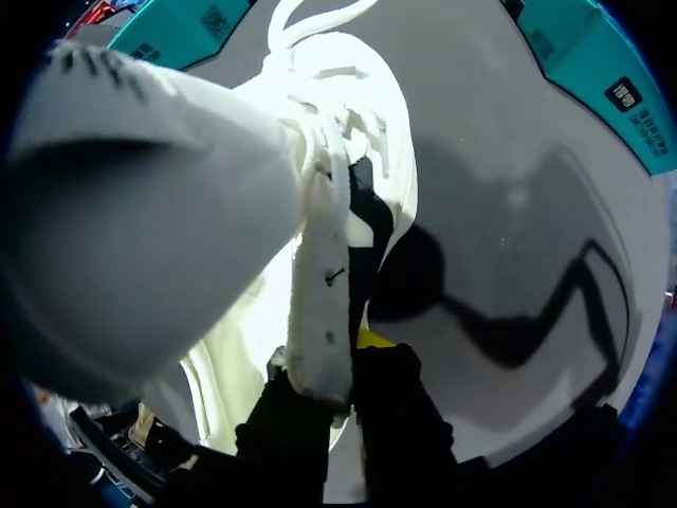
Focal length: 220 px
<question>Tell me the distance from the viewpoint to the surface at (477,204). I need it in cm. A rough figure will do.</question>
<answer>14 cm or so.</answer>
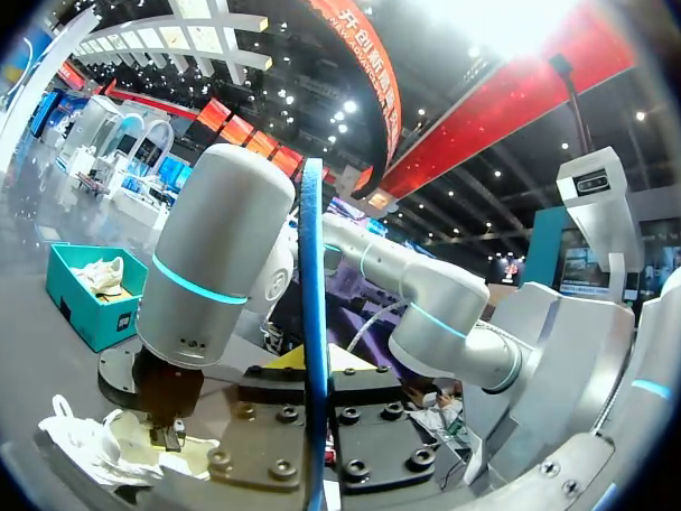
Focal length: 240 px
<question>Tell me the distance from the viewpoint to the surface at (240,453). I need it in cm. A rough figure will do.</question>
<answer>4 cm or so.</answer>
